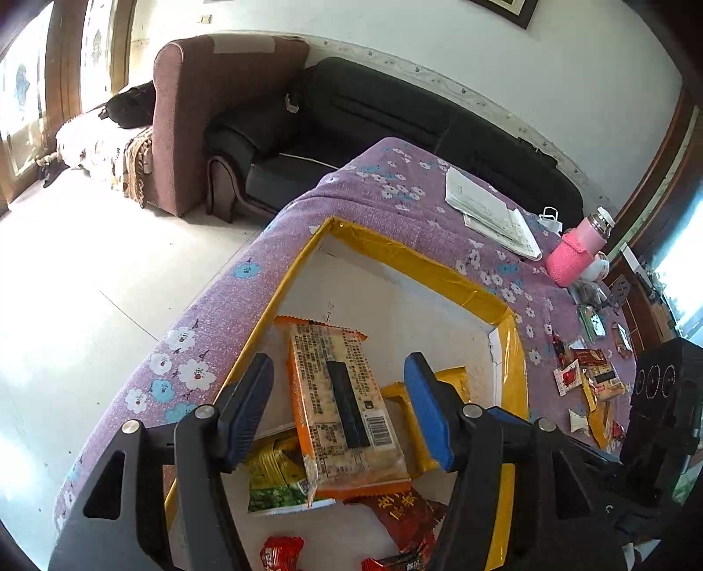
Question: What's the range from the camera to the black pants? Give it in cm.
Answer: I can't see the black pants here.

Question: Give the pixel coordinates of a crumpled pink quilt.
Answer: I can't answer that: there isn't a crumpled pink quilt in the photo.

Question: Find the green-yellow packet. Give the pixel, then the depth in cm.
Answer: (272, 479), 11.7cm

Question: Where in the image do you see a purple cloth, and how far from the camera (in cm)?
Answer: (395, 198), 37.5cm

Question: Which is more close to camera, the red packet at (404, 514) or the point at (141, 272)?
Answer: The red packet at (404, 514).

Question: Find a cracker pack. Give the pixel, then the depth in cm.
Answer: (346, 404), 14.7cm

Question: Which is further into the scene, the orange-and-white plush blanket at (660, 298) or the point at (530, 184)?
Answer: This photo doesn't show any orange-and-white plush blanket.

